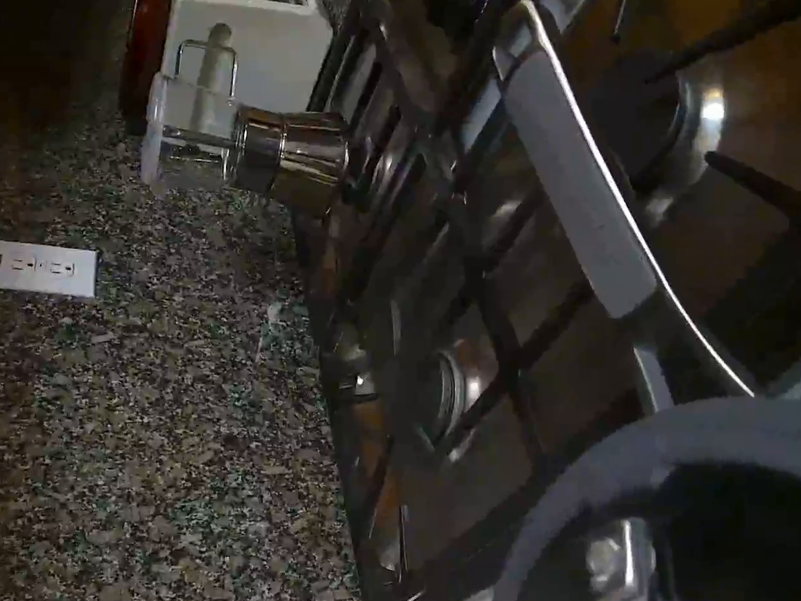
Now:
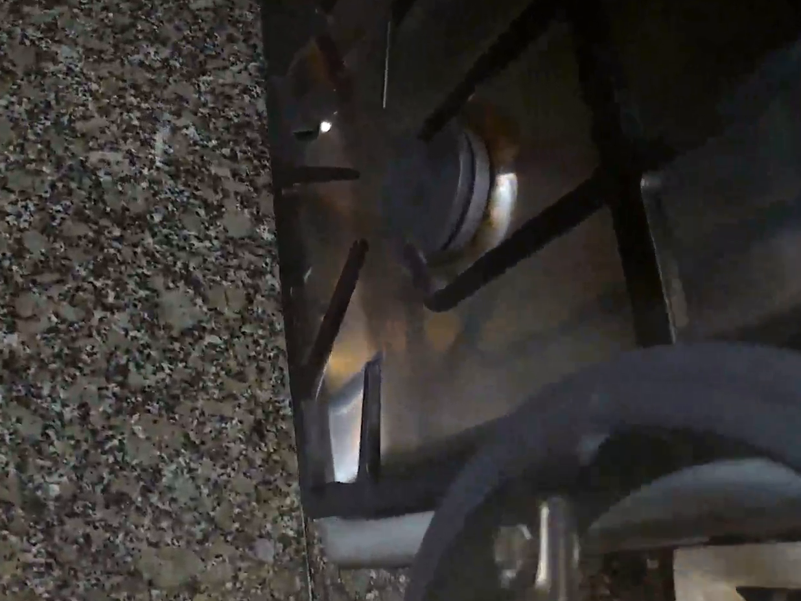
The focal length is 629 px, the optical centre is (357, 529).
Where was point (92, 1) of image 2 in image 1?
[210, 547]
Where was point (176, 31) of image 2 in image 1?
[282, 561]
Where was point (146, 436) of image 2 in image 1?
out of view
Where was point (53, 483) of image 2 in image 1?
out of view
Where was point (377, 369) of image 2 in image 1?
out of view
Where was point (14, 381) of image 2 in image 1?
out of view
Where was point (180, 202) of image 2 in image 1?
out of view
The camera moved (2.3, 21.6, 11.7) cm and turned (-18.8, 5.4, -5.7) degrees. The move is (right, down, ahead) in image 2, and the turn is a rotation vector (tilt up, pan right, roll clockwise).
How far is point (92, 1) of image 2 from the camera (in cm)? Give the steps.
Same point in image 1: (210, 547)
Lens distortion: too large to triangulate
Depth ≈ 40.1 cm
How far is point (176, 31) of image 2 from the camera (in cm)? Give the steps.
Same point in image 1: (282, 561)
Lens distortion: too large to triangulate
Depth ≈ 43.2 cm
